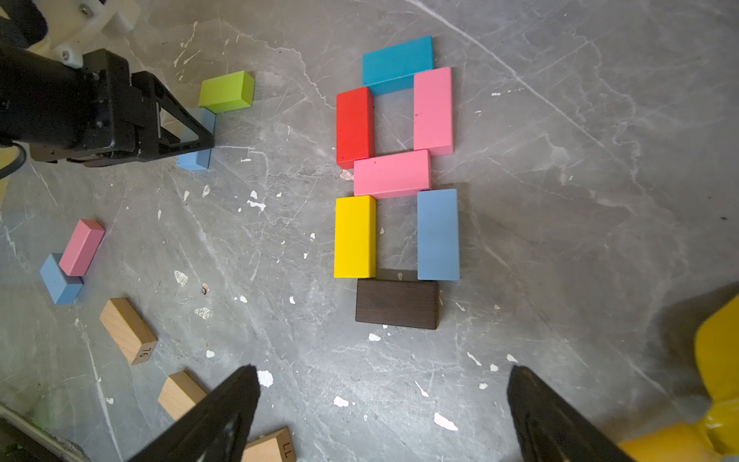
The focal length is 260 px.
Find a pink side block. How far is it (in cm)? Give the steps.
Location: (432, 84)
Edges: (431, 70), (433, 155)
Size in pixels = √((433 - 431)² + (155 - 70)²) = 85 px
Real size ≈ 6.3 cm
Distance from the camera = focal length × real size / size in pixels = 260 × 6.3 / 85 = 19.3 cm
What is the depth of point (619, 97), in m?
0.17
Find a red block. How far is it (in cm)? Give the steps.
Location: (355, 103)
Edges: (354, 90), (355, 160)
Size in pixels = √((355 - 354)² + (160 - 90)²) = 70 px
Real size ≈ 5.7 cm
Distance from the camera = focal length × real size / size in pixels = 260 × 5.7 / 70 = 21.2 cm
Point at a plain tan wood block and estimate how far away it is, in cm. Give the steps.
Location: (129, 331)
Edges: (109, 300), (148, 359)
Size in pixels = √((148 - 109)² + (359 - 300)²) = 71 px
Real size ≈ 7.6 cm
Distance from the camera = focal length × real size / size in pixels = 260 × 7.6 / 71 = 27.8 cm
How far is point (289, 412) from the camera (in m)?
0.21
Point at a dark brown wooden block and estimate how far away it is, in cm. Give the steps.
Location: (391, 302)
Edges: (356, 302), (438, 305)
Size in pixels = √((438 - 356)² + (305 - 302)²) = 82 px
Real size ≈ 5.9 cm
Distance from the camera = focal length × real size / size in pixels = 260 × 5.9 / 82 = 18.7 cm
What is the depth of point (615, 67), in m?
0.18
